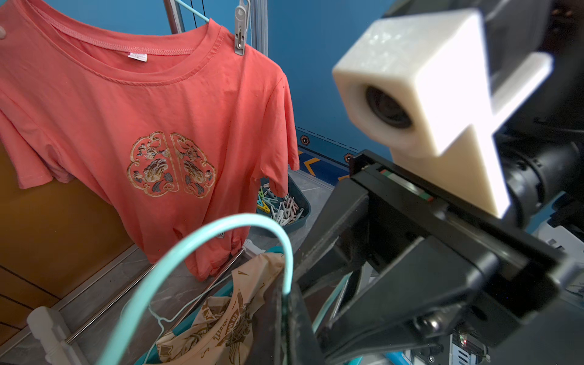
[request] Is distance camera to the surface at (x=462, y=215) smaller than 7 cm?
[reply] No.
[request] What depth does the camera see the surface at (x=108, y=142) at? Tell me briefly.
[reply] 32.2 cm, roughly.
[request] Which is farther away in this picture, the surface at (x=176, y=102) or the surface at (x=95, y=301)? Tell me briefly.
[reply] My answer is the surface at (x=95, y=301).
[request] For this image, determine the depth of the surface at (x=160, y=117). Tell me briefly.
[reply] Roughly 31.4 cm.
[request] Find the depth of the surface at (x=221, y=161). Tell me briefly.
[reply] Roughly 37.4 cm.
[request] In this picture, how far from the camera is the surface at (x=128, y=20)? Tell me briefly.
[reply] The camera is 41.8 cm from the surface at (x=128, y=20).
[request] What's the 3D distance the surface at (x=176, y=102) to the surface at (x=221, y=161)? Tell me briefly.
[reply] I get 11.3 cm.
